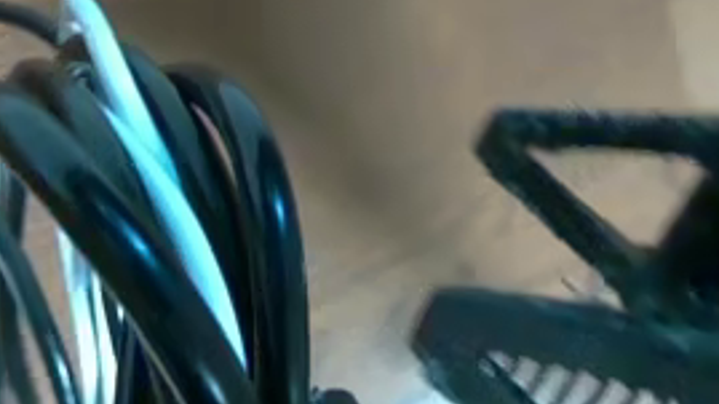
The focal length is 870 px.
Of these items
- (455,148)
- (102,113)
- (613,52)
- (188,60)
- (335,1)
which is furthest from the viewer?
(613,52)

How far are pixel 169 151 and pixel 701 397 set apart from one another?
0.102 metres

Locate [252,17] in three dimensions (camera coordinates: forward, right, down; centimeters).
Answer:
(42.8, -5.4, -9.3)

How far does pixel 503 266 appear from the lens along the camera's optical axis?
1.874 ft

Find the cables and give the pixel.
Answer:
[183,223]

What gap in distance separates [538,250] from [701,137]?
363 millimetres

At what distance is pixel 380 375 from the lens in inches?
18.60

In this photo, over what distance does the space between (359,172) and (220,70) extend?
0.105m

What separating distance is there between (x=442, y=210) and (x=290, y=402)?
0.446 meters

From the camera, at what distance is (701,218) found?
0.251 meters

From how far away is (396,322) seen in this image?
1.596 feet

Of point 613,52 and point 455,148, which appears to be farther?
point 613,52

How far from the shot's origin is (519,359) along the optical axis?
0.536 feet

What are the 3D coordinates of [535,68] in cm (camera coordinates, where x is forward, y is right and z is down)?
(63.1, 12.4, -9.6)

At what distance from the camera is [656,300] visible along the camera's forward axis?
260 mm

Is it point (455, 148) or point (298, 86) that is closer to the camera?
point (298, 86)

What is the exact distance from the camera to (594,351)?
157mm

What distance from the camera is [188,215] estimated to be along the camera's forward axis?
0.087 meters
